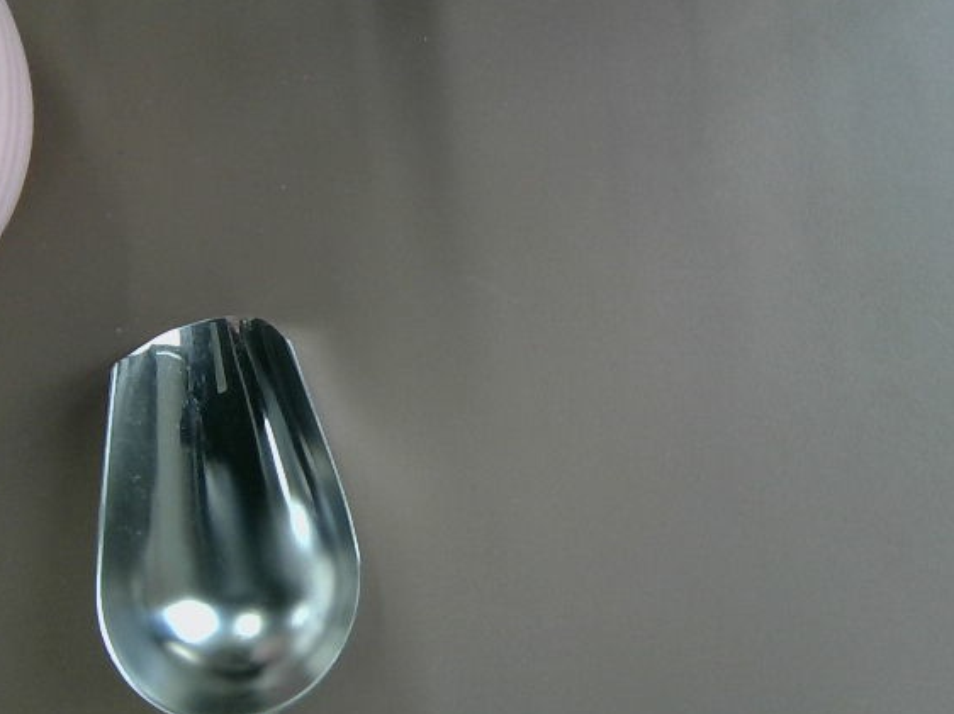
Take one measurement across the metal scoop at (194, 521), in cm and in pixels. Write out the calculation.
Real span ≈ 9.3 cm
Edges: (99, 521), (352, 521)
Span in pixels = 352 − 99 = 253 px
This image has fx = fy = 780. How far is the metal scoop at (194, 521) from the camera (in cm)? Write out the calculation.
Distance = focal length × real span / span in pixels = 780 × 9.3 / 253 = 28.7 cm
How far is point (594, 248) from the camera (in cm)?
32.0
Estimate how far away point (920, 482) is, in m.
0.33
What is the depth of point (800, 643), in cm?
32.8
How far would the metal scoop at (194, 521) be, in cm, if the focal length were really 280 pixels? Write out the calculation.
Distance = focal length × real span / span in pixels = 280 × 9.3 / 253 = 10.3 cm
